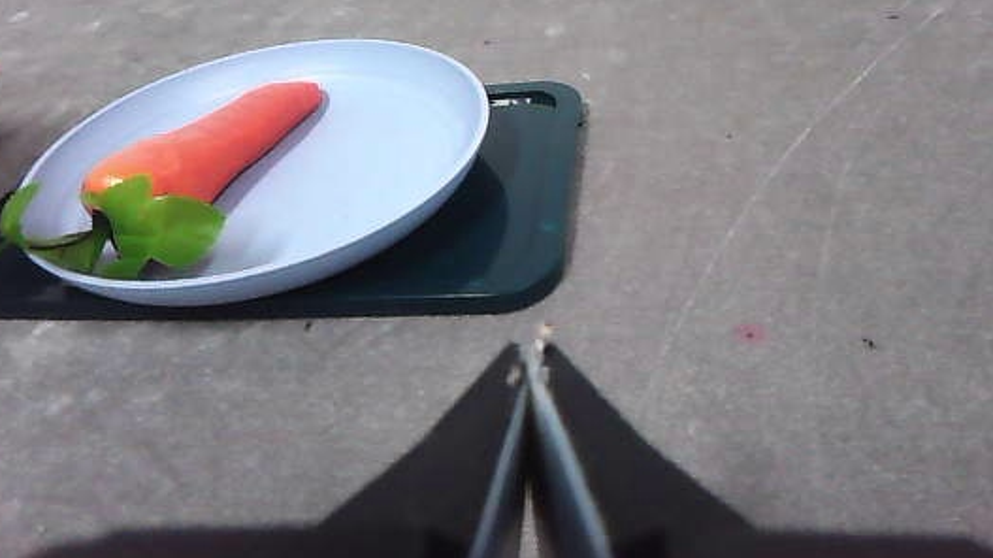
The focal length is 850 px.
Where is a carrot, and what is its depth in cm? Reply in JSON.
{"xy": [189, 161], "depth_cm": 34.5}
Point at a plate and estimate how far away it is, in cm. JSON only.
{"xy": [390, 142], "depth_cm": 39.7}
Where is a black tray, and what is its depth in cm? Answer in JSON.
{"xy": [487, 255], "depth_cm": 33.1}
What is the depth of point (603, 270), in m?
0.32
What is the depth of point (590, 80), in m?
0.45
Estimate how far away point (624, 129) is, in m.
0.40
